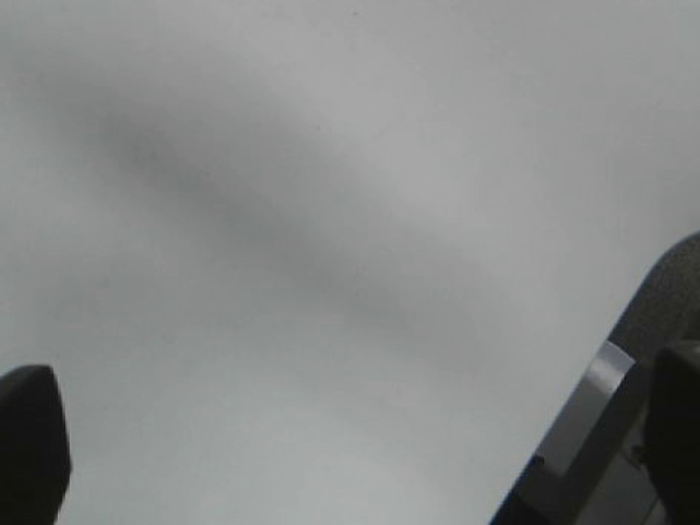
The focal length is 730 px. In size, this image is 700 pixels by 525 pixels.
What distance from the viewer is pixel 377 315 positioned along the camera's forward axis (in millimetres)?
264

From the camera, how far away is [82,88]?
0.810 ft

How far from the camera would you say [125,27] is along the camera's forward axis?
251mm

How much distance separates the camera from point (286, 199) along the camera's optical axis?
0.850 ft

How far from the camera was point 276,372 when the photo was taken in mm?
256

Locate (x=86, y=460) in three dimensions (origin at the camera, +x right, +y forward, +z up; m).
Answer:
(-0.084, 0.241, -0.063)

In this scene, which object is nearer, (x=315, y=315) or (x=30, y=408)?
(x=30, y=408)

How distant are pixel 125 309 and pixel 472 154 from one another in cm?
13.7

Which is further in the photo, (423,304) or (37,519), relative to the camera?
(423,304)

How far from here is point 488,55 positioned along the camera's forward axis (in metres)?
0.280

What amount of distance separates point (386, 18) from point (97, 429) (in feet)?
0.578

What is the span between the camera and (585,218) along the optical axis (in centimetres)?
28.5

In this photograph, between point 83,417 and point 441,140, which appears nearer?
point 83,417

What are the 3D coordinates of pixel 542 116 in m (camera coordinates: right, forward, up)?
(0.075, 0.284, 0.057)

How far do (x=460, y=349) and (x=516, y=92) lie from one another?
0.334 ft

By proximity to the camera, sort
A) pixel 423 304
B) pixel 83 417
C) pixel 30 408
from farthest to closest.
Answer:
pixel 423 304, pixel 83 417, pixel 30 408

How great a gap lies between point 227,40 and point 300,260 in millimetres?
82

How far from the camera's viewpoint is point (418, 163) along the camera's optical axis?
0.890ft

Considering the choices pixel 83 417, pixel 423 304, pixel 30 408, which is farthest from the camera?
pixel 423 304

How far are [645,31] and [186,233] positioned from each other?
0.663ft

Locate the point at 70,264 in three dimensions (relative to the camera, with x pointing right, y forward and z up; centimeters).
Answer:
(-9.1, 24.3, -0.1)

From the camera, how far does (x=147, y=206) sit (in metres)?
0.249

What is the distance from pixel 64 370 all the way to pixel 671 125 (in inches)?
9.73
